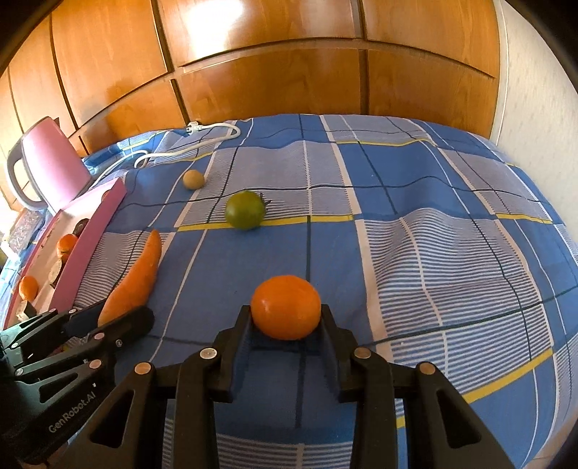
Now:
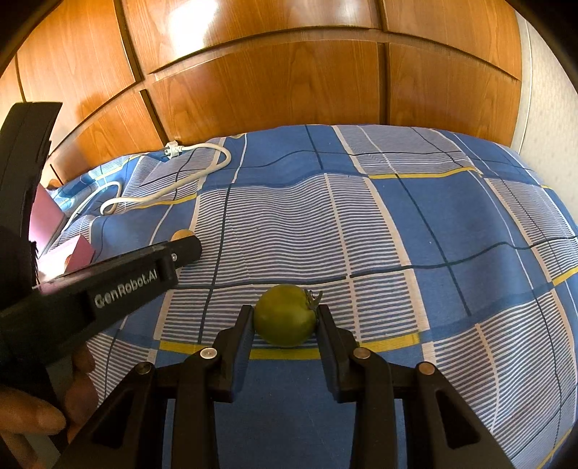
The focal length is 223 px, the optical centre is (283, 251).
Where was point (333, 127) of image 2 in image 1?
[320, 115]
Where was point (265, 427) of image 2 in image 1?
[241, 262]
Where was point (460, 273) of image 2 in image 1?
[393, 192]
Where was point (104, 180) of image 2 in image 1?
[131, 150]
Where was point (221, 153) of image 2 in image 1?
[233, 129]
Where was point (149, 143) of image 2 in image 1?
[174, 123]
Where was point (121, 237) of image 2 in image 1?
[152, 180]
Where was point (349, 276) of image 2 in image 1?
[309, 188]
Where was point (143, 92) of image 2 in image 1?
[172, 81]
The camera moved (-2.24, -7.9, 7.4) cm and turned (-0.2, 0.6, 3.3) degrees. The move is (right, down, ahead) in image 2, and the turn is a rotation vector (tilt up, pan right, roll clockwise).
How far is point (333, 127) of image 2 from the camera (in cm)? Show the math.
Match in image 1: (320, 115)
Lens distortion: too large to triangulate
Depth by eye ≈ 27.4 cm
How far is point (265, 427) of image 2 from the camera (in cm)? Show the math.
Match in image 1: (241, 262)
Lens distortion: too large to triangulate
Depth by eye ≈ 8.5 cm
